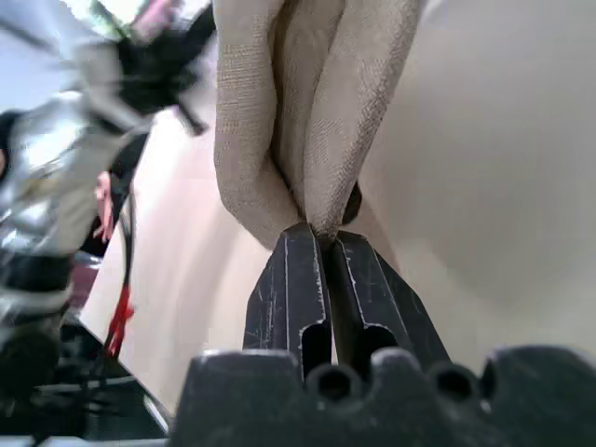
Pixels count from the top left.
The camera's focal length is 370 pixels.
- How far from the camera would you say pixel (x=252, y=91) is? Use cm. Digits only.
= 10.7
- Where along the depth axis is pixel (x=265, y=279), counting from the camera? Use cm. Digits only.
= 7.1
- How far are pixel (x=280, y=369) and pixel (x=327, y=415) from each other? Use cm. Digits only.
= 0.9
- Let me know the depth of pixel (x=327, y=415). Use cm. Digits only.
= 4.4
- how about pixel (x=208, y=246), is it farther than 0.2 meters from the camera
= Yes.
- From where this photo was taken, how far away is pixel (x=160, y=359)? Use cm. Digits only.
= 36.1
